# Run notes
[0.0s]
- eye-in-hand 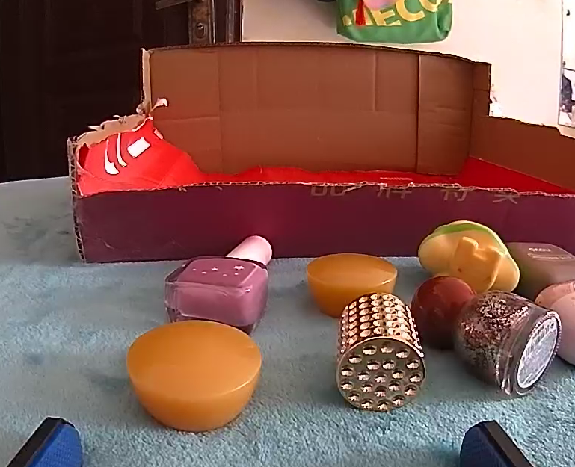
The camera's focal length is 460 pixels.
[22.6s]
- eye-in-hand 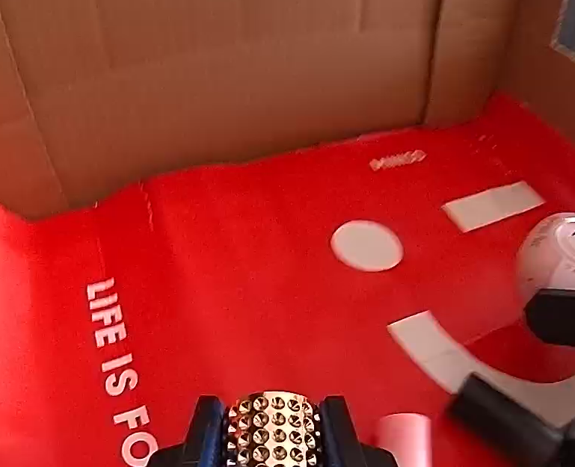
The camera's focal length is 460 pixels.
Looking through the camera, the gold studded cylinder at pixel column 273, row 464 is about 0.089 m away.
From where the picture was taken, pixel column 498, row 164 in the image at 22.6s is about 0.263 m away.
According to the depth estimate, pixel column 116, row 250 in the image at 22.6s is 0.198 m from the camera.
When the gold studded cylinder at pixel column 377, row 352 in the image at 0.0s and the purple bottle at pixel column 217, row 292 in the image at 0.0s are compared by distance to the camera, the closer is the gold studded cylinder.
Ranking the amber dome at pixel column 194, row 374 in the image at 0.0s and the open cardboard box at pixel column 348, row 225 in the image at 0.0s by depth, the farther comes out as the open cardboard box.
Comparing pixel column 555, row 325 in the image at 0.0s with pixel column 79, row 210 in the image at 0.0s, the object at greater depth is pixel column 79, row 210 in the image at 0.0s.
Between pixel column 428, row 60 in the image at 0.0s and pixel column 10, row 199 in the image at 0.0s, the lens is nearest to pixel column 10, row 199 in the image at 0.0s.
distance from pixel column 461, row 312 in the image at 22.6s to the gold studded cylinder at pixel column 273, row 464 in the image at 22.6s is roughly 0.121 m
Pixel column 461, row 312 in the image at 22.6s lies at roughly 0.182 m from the camera.
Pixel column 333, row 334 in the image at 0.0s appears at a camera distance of 0.166 m.
